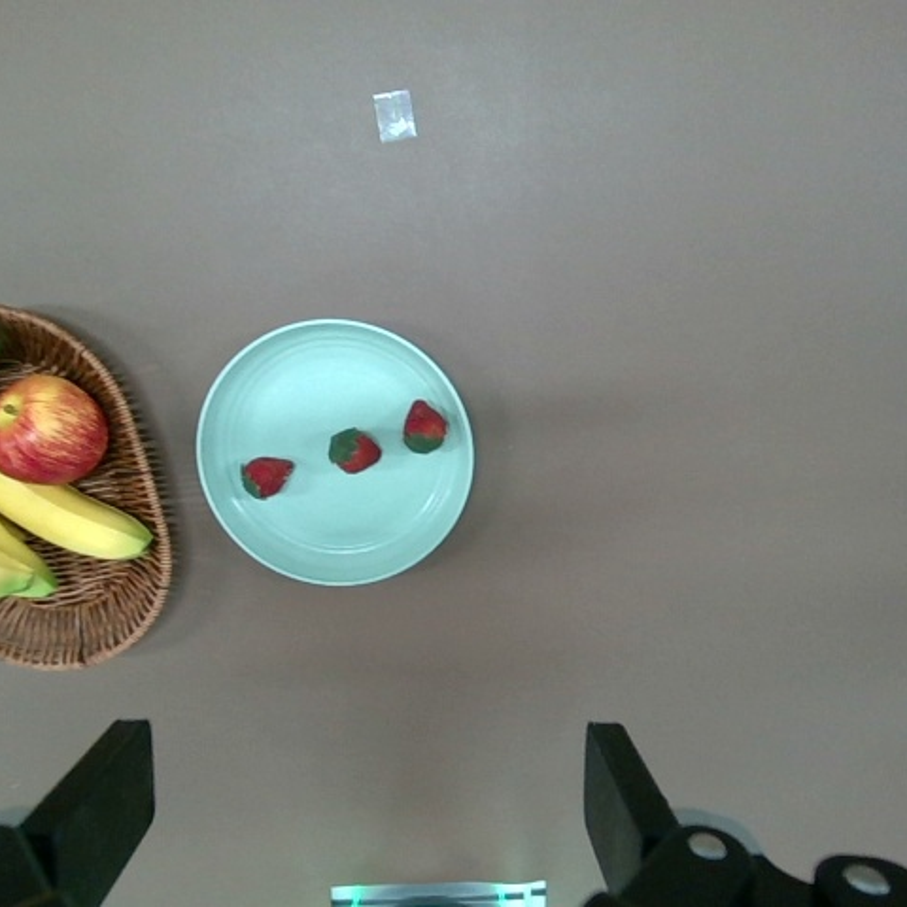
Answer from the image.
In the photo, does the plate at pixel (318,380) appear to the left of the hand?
yes
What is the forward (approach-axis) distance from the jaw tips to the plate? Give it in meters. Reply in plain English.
The fingertips would draw even with the plate after a forward move of 0.376 m.
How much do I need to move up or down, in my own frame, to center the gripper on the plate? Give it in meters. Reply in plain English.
Viewed through the wrist-mounted camera, the plate is displaced vertically from the gripper's boresight by 0.088 m up.
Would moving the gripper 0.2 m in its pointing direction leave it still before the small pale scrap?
yes
